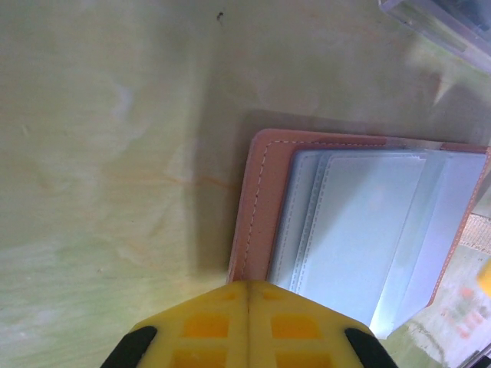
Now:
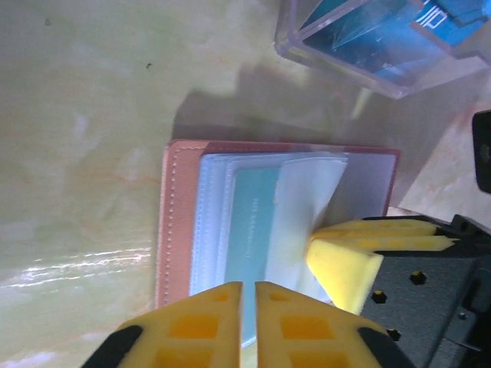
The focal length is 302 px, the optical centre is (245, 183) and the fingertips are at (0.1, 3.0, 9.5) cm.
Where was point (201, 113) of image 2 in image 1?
[281, 92]
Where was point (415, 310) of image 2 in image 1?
out of view
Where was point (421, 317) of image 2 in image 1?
out of view
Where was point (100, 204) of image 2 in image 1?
[146, 215]
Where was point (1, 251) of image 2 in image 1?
[13, 284]
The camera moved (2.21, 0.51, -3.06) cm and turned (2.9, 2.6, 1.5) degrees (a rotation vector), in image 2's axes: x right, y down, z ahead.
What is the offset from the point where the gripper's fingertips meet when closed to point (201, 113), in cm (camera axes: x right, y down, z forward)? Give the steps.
In image 1: (281, 92)
Lens distortion: small
Without the rotation = (281, 92) rotated by (-2.9, -2.6, -1.5) degrees = (265, 108)
Disparity in x = 265 − 201 = 64 px
Pixels from centre = 265 − 245 = 20 px
Depth = (focal length × move right − pixels from centre × move ahead) / disparity = (302 × 2.21 − 20 × (-3.06)) / 64 = (667.42 − (-61.2)) / 64 = 728.62 / 64 = 11.4 cm
Right of the camera = (x − centre x) × depth / focal length = (201 − 245) × 11.4 / 302 = -1.7 cm
Down from the camera = (y − centre y) × depth / focal length = (113 − 183) × 11.4 / 302 = -2.6 cm
From the fingertips = (right, down, depth) − fingertips = (-1.7, -2.6, 11.4) − (0.1, 3.0, 9.5) = (-1.8, -5.6, 1.9) cm
Is that point where the fingertips would close? no
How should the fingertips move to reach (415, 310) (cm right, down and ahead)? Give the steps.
In image 1: out of view, so can't triangulate
Depth ≈ 12.4 cm
Right of the camera = (x − centre x) × depth / focal length = (415 − 245) × 12.4 / 302 = 7.0 cm
Down from the camera = (y − centre y) × depth / focal length = (310 − 183) × 12.4 / 302 = 5.2 cm
From the fingertips = (right, down, depth) − fingertips = (7.0, 5.2, 12.4) − (0.1, 3.0, 9.5) = (6.9, 2.2, 2.9) cm
Is that point where the fingertips would close? no
